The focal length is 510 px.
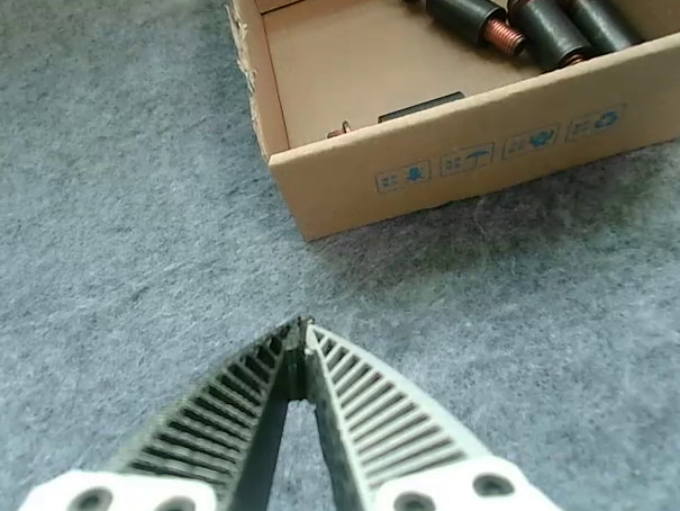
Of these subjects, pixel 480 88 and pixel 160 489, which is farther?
pixel 480 88

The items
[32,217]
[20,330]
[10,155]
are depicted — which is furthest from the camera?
[10,155]

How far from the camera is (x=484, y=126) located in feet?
0.54

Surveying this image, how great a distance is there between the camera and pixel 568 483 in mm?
148

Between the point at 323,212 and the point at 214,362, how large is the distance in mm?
68

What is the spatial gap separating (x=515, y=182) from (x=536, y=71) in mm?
57

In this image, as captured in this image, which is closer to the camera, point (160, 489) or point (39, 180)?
point (160, 489)

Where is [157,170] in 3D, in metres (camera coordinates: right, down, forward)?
(-0.086, -0.040, 0.238)

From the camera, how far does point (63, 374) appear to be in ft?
0.65

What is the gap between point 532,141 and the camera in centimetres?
17.6

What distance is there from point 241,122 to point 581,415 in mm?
186

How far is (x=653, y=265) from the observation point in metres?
0.17

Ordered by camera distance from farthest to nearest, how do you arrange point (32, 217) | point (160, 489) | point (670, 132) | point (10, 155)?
point (10, 155), point (32, 217), point (670, 132), point (160, 489)

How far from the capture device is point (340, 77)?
0.24m

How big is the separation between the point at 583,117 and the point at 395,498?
14.6 cm

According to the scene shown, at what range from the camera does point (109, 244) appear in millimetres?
223

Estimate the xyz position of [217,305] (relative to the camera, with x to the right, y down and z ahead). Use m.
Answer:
(-0.048, 0.020, 0.198)

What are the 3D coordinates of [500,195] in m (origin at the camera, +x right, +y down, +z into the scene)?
(0.062, -0.023, 0.196)

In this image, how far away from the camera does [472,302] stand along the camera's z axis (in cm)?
17.8

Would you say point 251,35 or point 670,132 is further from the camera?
point 251,35

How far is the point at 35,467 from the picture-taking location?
0.593 ft

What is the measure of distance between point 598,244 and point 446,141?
0.07 meters

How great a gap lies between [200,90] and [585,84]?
0.18 meters
